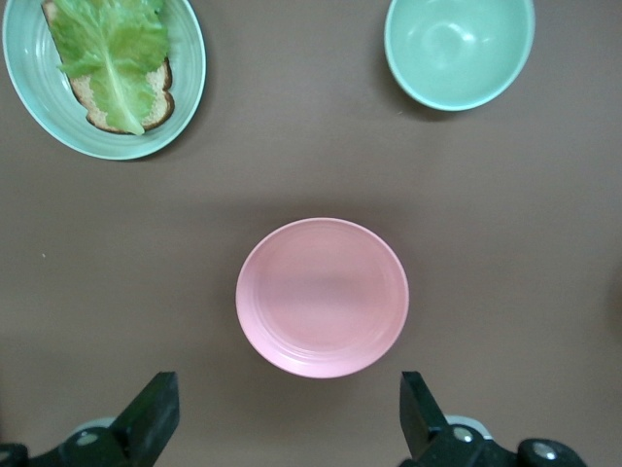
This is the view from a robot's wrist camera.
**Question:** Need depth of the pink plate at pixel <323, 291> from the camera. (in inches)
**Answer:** 18.0 inches

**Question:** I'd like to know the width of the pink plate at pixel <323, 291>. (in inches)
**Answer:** 7.8 inches

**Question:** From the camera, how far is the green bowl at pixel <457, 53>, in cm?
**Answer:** 38.4 centimeters

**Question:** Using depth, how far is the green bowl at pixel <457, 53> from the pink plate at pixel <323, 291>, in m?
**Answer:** 0.298 meters

